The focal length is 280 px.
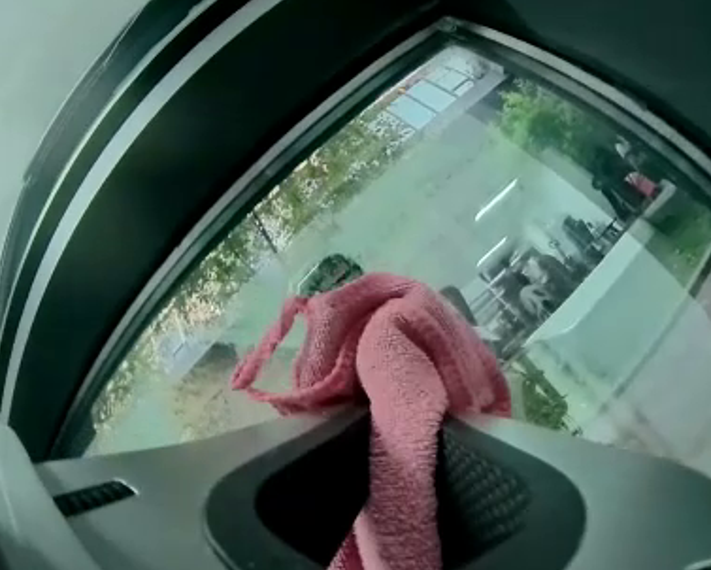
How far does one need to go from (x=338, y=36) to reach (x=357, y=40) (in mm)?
15

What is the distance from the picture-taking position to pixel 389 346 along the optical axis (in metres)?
0.102

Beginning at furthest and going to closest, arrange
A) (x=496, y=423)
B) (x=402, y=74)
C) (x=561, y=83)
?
1. (x=402, y=74)
2. (x=561, y=83)
3. (x=496, y=423)

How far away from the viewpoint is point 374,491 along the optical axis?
9.2 centimetres

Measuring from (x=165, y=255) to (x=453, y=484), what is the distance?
9.51 inches

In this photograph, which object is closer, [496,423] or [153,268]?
[496,423]

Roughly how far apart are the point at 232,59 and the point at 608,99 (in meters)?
0.230

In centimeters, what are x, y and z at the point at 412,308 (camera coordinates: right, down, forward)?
(2.1, 0.9, 10.6)

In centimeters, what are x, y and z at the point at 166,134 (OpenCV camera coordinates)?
(-11.9, -8.9, 14.9)

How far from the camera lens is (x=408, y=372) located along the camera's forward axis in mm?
98

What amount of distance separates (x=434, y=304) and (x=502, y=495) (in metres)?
0.068

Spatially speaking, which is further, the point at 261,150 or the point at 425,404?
the point at 261,150

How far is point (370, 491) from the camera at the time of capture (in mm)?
94

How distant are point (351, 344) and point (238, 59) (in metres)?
0.172

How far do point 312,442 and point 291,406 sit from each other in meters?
0.038

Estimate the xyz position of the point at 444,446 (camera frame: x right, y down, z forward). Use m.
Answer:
(0.028, 0.055, 0.087)

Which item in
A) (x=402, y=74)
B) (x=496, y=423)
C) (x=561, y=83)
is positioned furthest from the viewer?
(x=402, y=74)

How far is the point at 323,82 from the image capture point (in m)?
0.172

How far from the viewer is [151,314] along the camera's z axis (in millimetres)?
239

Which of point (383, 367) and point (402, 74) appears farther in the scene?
point (402, 74)

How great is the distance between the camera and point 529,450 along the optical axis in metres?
0.062

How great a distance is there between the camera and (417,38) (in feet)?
0.554

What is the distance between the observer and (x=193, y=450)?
0.220ft
